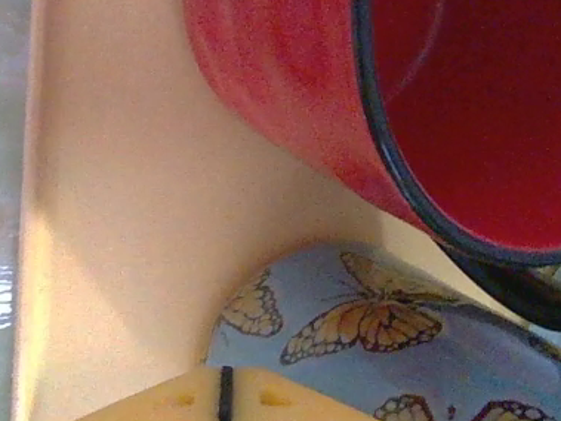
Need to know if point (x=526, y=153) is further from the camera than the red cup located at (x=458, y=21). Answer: no
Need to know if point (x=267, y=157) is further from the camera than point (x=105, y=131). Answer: yes
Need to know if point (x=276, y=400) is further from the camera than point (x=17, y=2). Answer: no
